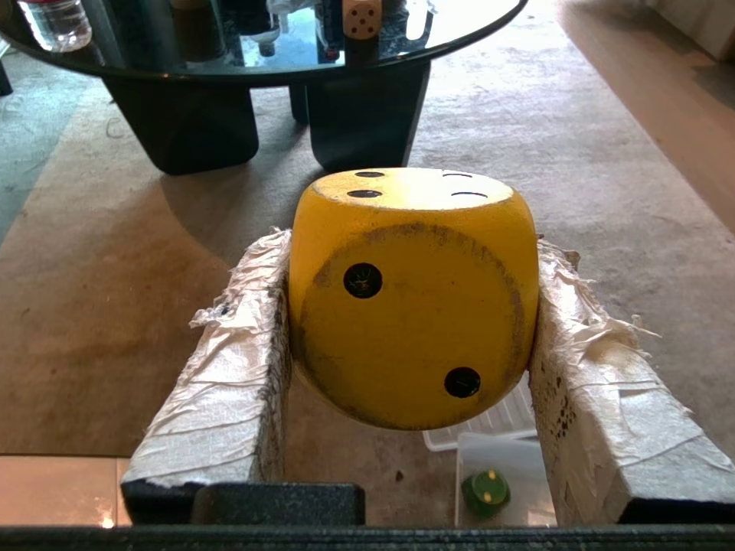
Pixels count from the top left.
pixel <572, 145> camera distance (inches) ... 48.6
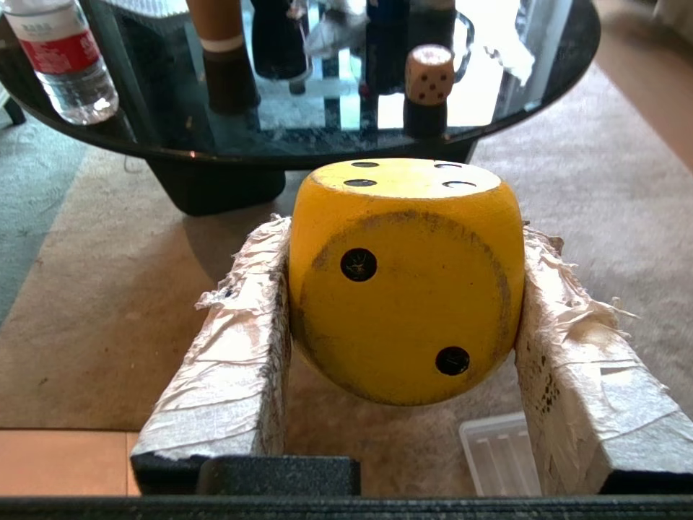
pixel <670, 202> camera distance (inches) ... 41.4
